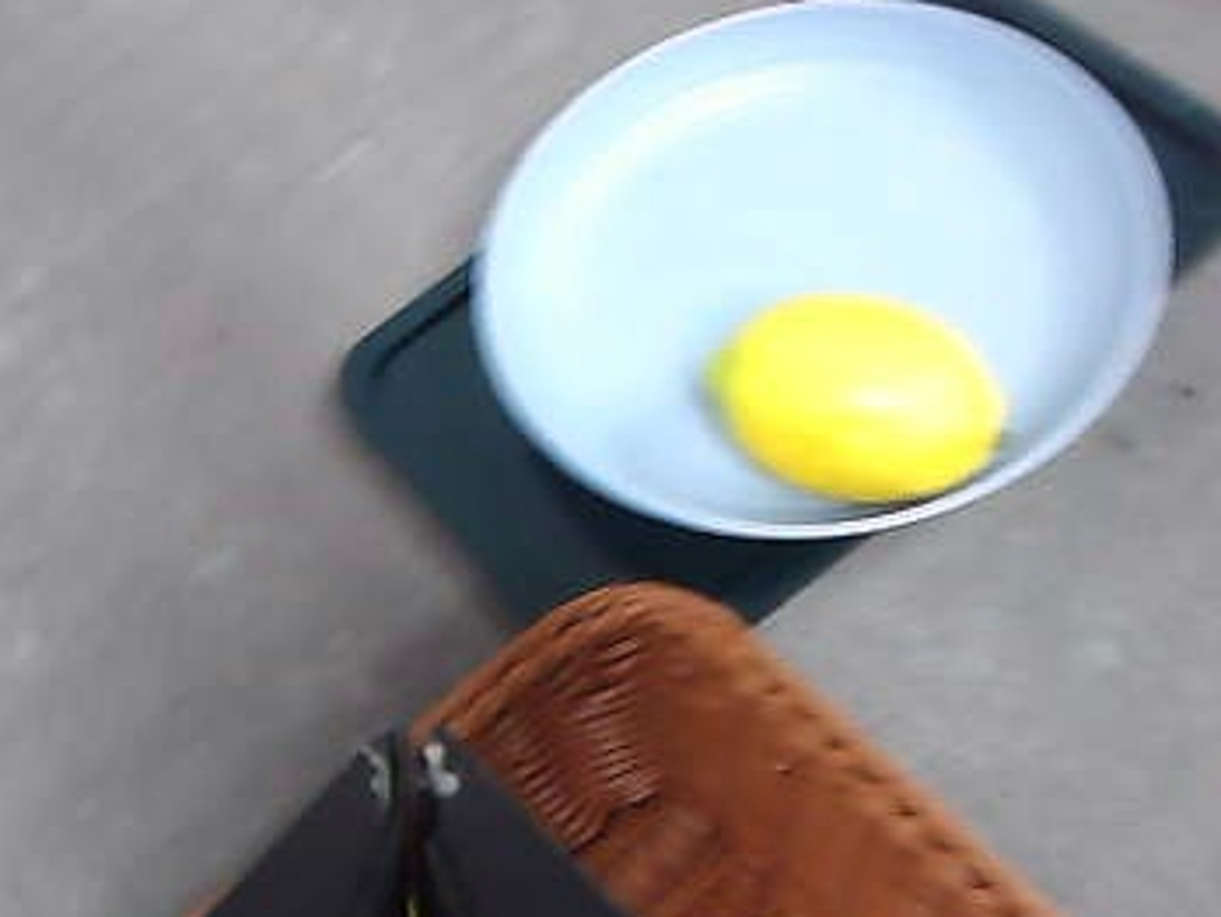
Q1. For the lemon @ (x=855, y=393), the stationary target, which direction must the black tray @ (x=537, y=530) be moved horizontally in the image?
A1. right

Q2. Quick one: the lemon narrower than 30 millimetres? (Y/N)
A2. N

